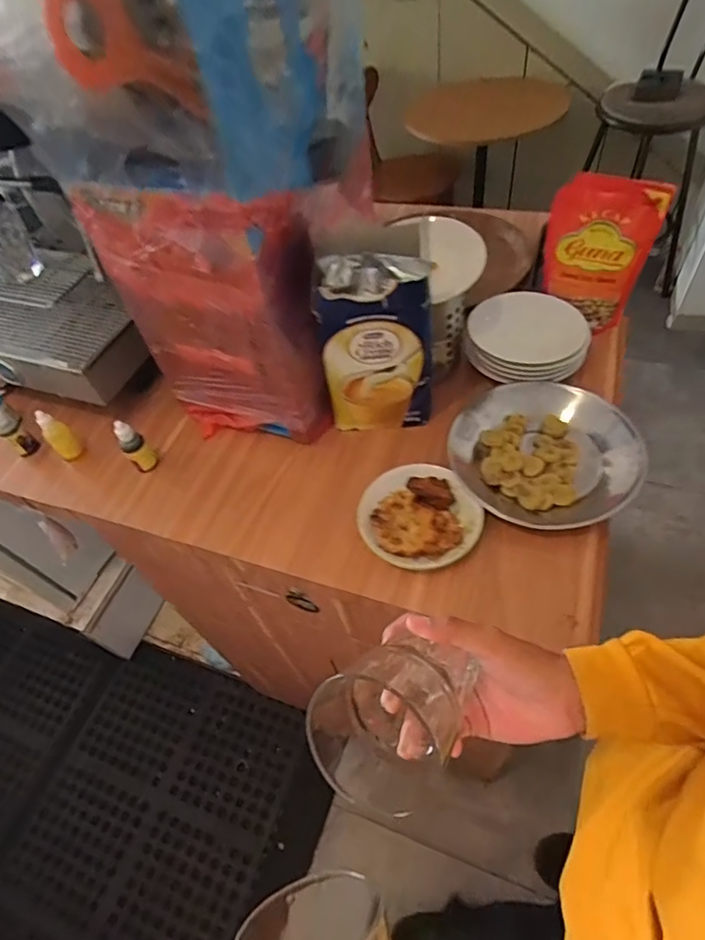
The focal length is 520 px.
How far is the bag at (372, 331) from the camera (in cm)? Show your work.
Edges: (367, 251), (372, 428)
Actual size ~ 20.7 cm
Size in the image = sqrt((372 - 367)**2 + (428 - 251)**2) = 177 px
Depth = focal length * actual size / size in the image = 520 * 20.7 / 177 = 60.8 cm
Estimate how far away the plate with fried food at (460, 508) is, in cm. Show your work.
Edges: (356, 517), (485, 517)
Actual size ~ 14.2 cm
Size in the image = 485 - 356 = 129 px
Depth = focal length * actual size / size in the image = 520 * 14.2 / 129 = 57.2 cm
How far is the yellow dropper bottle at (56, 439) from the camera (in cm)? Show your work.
Edges: (36, 410), (79, 458)
Actual size ~ 8.7 cm
Size in the image = sqrt((79 - 36)**2 + (458 - 410)**2) = 64 px
Depth = focal length * actual size / size in the image = 520 * 8.7 / 64 = 70.7 cm
